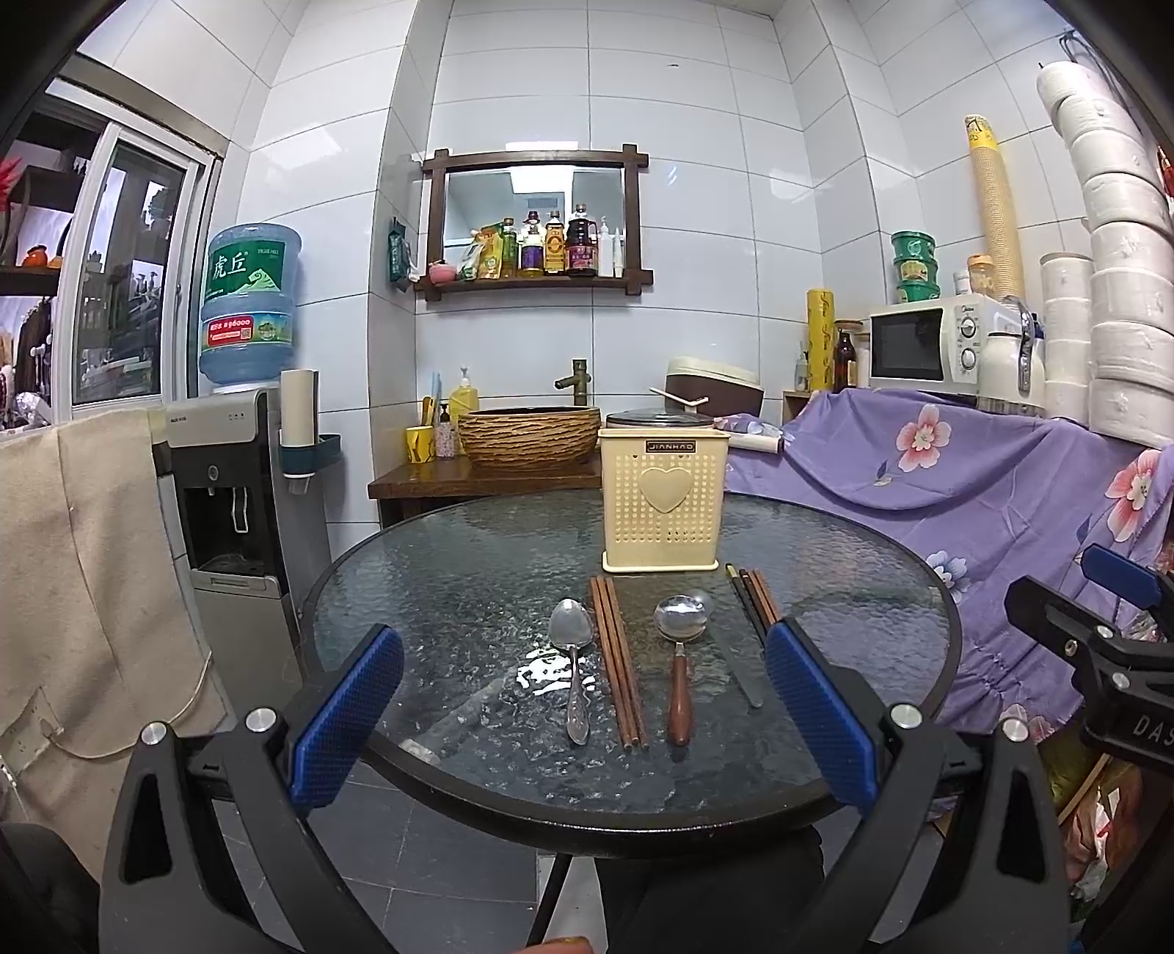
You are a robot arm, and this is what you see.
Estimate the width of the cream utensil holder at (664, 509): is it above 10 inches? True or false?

false

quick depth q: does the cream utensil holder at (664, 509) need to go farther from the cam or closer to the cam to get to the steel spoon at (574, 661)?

closer

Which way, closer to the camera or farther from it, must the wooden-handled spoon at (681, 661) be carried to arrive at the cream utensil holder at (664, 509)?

farther

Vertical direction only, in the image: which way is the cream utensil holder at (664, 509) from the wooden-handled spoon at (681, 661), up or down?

up

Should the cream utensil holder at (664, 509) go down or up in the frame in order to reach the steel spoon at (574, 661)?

down

